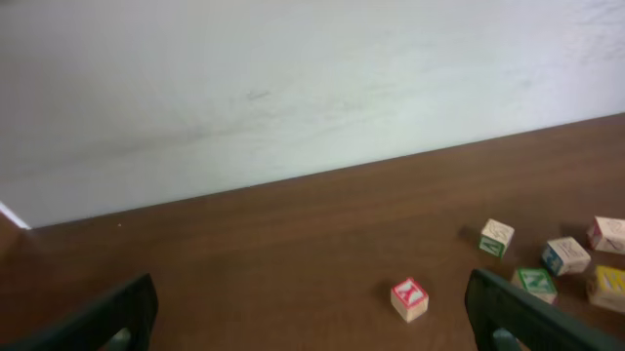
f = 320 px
As the gripper's camera sees it, which way, up or down, to aim at the red-marked cube at [408, 295]?
Shift down, then it points at the red-marked cube at [408, 295].
how much do we shift the wrist sideways to center the fingers on the red-marked cube at [408, 295]
Looks like 10.7 cm right.
Report the depth value at the red-marked cube at [408, 295].
The depth is 35.6 cm.
